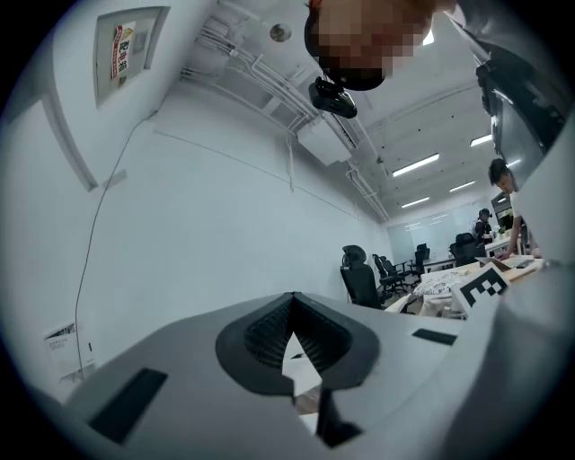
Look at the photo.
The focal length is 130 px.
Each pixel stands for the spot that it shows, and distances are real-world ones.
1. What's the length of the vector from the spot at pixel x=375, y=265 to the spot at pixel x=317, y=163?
It comes to 9.5 feet.
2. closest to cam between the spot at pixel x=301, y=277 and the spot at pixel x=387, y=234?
The spot at pixel x=301, y=277 is nearer the lens.
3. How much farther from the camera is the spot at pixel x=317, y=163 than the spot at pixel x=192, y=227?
Around 5.3 feet deeper.
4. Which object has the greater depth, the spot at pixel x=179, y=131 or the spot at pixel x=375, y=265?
Probably the spot at pixel x=375, y=265.
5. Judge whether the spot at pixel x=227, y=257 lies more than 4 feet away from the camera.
nope
